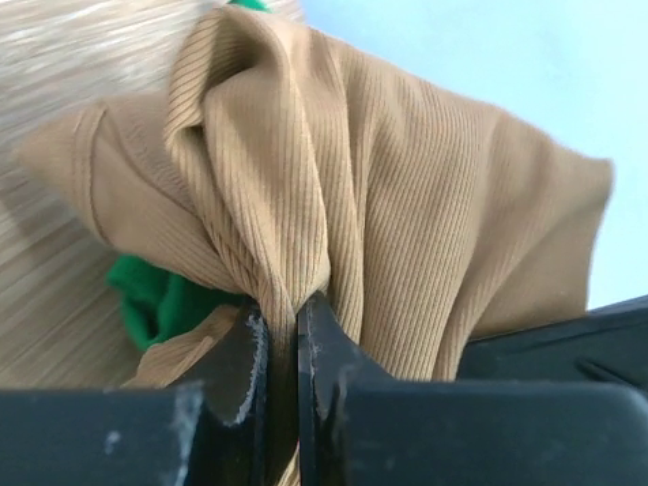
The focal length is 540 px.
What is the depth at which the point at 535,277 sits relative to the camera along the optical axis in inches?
6.48

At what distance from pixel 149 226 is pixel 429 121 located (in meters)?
0.086

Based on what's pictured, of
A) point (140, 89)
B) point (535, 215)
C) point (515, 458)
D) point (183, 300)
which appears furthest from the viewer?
point (140, 89)

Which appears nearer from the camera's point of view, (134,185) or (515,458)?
(515,458)

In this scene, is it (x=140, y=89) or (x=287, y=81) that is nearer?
(x=287, y=81)

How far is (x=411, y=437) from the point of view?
0.107 feet

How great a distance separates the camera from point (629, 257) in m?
0.409

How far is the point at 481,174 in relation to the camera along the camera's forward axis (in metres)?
0.161

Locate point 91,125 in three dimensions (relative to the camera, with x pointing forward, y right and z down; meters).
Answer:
(0.122, -0.054, -0.027)

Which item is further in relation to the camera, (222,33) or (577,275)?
(577,275)

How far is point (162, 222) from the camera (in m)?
0.122

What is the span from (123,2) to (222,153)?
0.429ft

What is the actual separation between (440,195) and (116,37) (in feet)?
0.460

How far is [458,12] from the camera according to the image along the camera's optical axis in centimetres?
36.3

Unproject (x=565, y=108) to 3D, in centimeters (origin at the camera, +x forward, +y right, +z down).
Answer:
(37.1, 16.6, -9.3)

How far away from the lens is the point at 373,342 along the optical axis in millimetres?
139

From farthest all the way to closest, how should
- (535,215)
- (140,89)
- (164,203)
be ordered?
(140,89) → (535,215) → (164,203)

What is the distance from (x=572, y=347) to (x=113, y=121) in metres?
0.133

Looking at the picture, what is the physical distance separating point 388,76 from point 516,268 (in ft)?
0.225

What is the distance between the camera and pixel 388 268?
0.142m

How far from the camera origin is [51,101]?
0.172 meters

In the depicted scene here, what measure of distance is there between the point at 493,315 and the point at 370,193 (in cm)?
5.2

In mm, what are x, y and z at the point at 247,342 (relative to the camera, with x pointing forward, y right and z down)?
(101, -15, 19)
